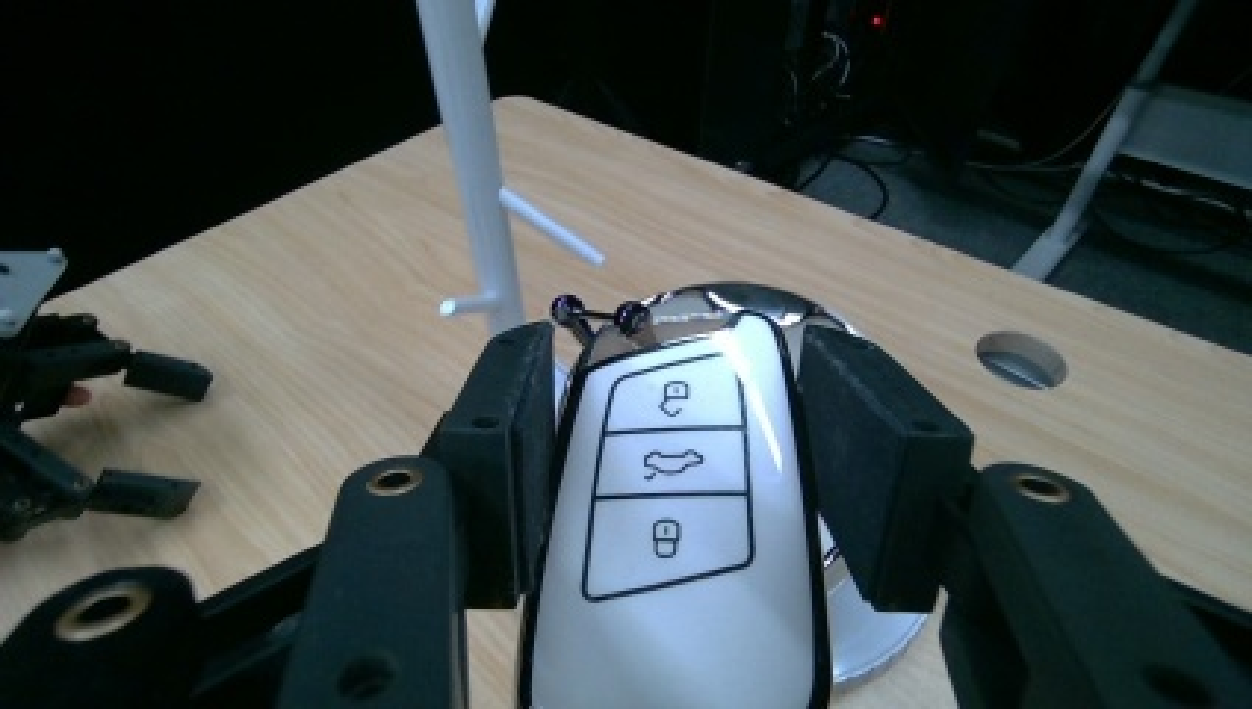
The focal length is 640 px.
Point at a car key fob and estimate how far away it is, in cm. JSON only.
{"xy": [674, 604], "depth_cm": 8.3}
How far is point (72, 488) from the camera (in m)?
0.283
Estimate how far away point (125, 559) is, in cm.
31.0
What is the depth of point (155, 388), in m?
0.367
